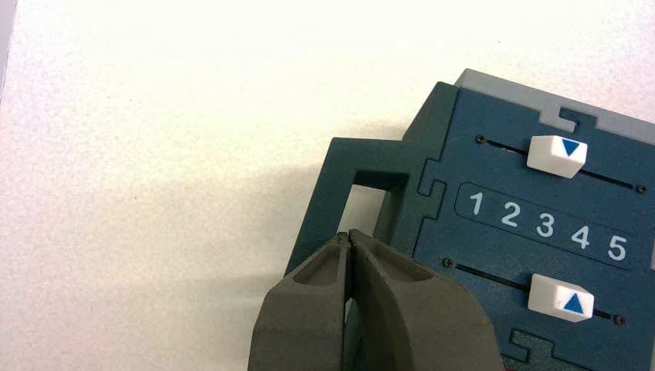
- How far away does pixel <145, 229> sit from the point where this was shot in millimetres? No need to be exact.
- I'd estimate 225 millimetres.
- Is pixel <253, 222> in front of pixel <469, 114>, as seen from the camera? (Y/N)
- N.
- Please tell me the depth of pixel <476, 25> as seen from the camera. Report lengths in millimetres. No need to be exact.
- Roughly 250 millimetres.
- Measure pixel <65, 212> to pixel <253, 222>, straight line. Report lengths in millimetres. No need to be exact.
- Best guess: 131 millimetres.
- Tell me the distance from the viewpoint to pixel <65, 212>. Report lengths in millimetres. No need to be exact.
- It's roughly 228 millimetres from the lens.
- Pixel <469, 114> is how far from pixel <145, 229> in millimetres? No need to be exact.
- About 210 millimetres.
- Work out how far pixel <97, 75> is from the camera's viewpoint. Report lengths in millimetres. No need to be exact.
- 247 millimetres, roughly.
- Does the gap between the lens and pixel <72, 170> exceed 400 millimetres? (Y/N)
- N.
